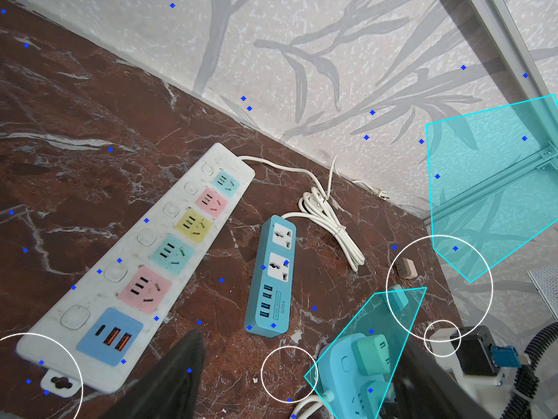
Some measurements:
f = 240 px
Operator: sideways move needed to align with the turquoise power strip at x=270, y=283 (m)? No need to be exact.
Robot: Left: 0.03 metres.
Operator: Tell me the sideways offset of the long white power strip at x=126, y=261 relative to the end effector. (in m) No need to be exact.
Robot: Left: 0.17 metres.
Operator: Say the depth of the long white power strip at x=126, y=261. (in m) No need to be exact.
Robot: 0.23 metres.
